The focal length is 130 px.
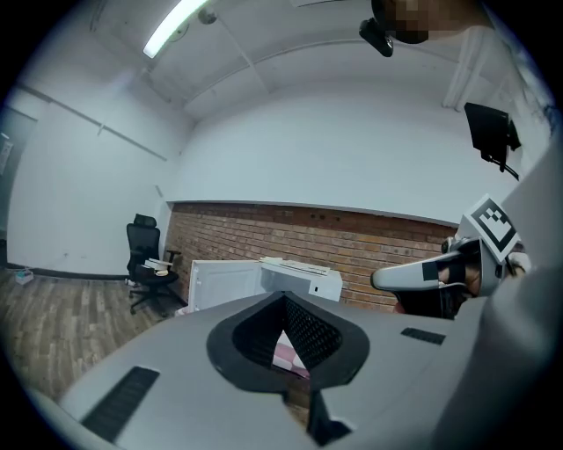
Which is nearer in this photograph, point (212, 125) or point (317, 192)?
point (317, 192)

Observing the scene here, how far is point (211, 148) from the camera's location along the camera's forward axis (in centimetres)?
159.3

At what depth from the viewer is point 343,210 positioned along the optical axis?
0.88 metres

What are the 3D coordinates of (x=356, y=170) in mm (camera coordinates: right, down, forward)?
(526, -376, 827)

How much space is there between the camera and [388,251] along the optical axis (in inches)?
30.46

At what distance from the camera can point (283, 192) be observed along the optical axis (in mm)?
1010

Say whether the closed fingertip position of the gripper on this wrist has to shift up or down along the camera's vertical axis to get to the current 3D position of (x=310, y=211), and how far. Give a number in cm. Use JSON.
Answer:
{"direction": "up", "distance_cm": 14.9}

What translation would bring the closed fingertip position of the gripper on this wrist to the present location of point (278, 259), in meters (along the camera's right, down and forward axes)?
(-0.029, 0.167, 0.676)

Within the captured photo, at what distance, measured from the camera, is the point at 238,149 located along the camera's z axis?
4.384ft

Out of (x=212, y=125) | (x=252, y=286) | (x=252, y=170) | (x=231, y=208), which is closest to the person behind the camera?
(x=252, y=286)

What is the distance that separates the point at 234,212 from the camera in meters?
1.36

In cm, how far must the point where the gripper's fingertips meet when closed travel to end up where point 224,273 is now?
49.4

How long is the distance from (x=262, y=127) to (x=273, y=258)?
136.8cm

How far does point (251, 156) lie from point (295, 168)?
0.52 m

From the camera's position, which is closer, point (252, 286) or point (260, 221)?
point (252, 286)

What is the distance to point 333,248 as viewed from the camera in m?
0.92

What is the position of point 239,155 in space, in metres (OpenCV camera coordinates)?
(-0.455, -0.739, 1.308)

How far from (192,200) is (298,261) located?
1.50 meters

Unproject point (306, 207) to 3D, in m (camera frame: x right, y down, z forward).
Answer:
(0.200, -0.126, 1.061)

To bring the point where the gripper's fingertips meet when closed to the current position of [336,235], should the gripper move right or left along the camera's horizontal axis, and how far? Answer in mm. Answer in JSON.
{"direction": "right", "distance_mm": 394}

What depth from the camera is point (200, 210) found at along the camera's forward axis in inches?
63.66

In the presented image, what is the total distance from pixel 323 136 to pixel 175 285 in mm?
2615

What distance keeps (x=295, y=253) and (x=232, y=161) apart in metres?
1.17

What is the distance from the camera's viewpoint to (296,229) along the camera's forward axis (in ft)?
3.47

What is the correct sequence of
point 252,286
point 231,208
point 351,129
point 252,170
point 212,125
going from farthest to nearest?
point 212,125 > point 231,208 > point 252,170 > point 351,129 > point 252,286

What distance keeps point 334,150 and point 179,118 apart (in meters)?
3.00
